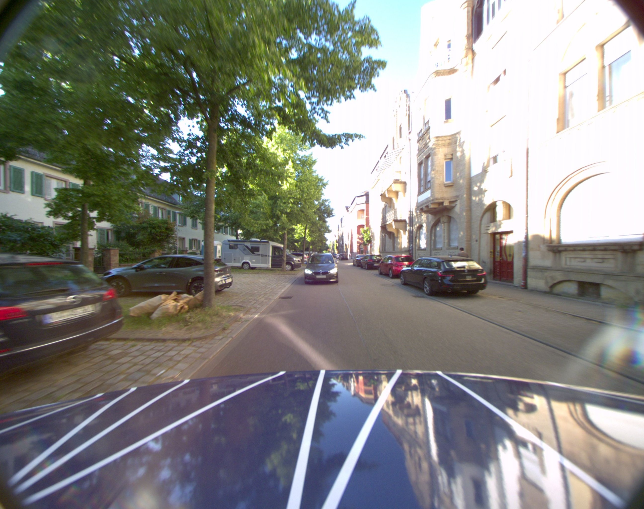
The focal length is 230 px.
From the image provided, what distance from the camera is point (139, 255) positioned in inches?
609

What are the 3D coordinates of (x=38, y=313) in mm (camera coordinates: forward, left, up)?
(2465, 3106, -616)

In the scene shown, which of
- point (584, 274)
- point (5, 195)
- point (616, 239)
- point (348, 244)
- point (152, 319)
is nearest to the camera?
point (152, 319)

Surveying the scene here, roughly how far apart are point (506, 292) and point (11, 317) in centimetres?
1198

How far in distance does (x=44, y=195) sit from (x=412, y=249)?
82.0ft

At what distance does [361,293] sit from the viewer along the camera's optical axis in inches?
370

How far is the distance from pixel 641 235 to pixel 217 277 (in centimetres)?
1183

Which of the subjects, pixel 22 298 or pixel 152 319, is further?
pixel 152 319

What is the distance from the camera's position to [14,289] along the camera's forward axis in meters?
2.53

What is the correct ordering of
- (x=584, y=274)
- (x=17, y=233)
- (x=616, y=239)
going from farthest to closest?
1. (x=17, y=233)
2. (x=584, y=274)
3. (x=616, y=239)

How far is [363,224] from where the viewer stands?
53.5 meters

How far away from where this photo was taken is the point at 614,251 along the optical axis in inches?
235

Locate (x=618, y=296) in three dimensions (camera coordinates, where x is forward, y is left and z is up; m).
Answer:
(5.97, -7.78, -1.04)

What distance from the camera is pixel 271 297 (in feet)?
29.5

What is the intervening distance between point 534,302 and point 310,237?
34.6 metres

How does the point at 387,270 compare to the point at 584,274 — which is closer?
the point at 584,274

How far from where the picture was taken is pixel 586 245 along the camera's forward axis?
690 centimetres

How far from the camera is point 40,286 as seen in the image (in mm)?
2711

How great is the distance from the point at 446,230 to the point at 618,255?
27.2 ft

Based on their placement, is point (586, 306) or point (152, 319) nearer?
point (152, 319)

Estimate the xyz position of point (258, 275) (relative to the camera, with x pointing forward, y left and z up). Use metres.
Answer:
(16.63, 4.80, -1.33)

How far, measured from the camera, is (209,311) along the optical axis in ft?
17.5

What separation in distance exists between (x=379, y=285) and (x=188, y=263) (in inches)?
342
